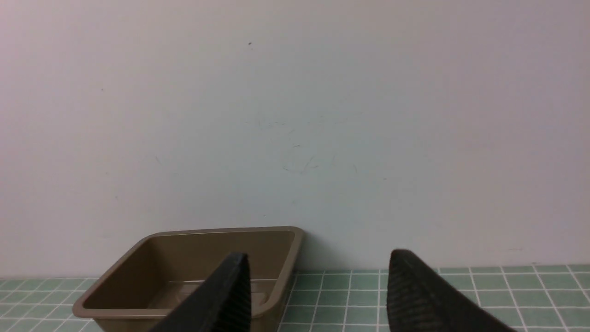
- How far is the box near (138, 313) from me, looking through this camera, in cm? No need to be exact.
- I'd say 57 cm.
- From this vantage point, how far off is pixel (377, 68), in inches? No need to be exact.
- The camera is 24 in from pixel (377, 68).
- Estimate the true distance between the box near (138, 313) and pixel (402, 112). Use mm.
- Around 467 mm, point to point.
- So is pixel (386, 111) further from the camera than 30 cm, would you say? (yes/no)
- Yes.
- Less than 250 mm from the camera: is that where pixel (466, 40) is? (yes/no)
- No.
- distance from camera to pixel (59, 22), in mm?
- 660 mm from the camera.
